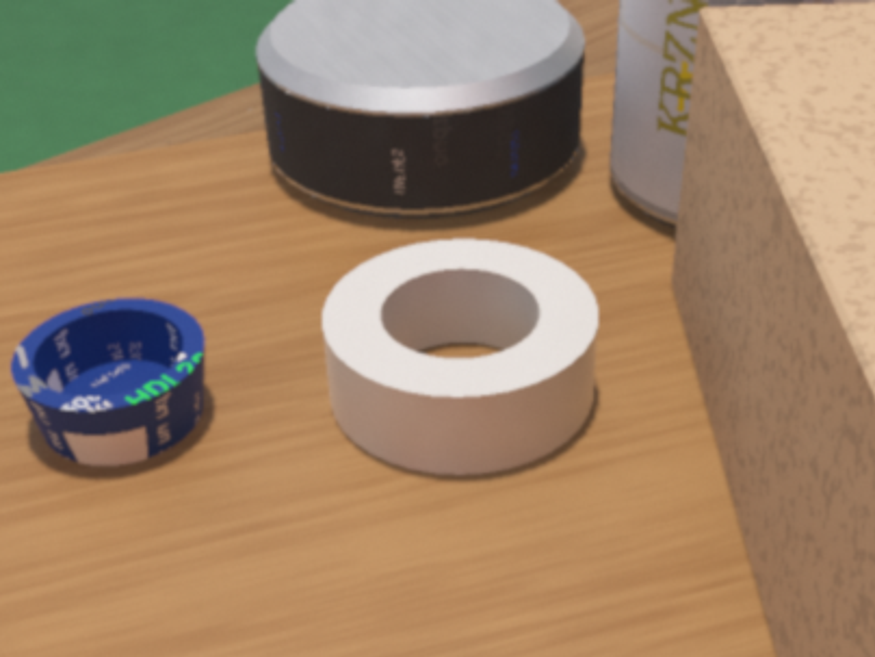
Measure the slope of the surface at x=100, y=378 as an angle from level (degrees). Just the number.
2
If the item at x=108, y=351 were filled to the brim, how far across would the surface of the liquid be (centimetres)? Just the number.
2.9
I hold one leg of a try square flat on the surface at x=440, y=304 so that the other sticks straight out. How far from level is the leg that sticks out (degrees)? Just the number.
0
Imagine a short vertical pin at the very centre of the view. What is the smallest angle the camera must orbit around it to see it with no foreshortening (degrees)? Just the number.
35
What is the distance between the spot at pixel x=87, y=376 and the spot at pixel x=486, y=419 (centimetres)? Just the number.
8.8
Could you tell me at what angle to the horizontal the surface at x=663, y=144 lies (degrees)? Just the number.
90
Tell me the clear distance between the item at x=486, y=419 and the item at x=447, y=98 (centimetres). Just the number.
3.8
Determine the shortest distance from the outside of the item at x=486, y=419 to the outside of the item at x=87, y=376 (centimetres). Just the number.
2.4
